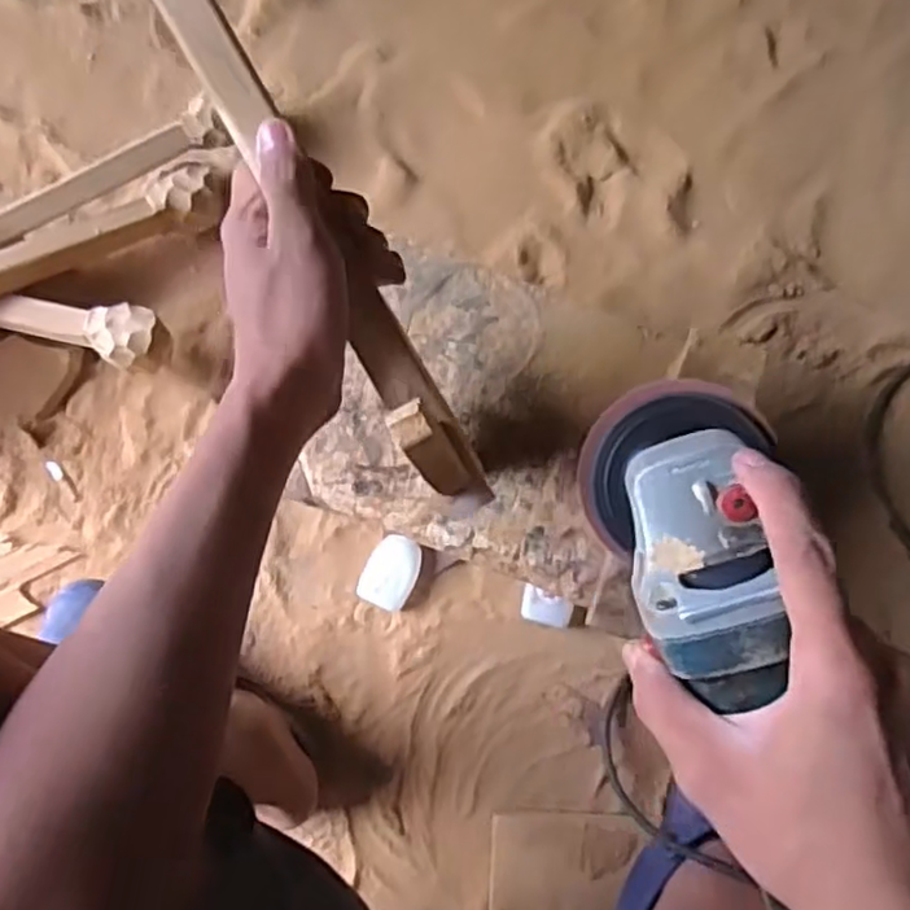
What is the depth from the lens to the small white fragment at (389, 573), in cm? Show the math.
Opposite edges: (408, 538), (375, 606)
Physical size parallel to the image plane ≈ 6.7 cm
Apparent size = √((408 − 375)² + (606 − 538)²) = 76 px
Focal length ≈ 840 px
Distance = focal length × physical size / apparent size = 840 × 6.7 / 76 = 74.1 cm
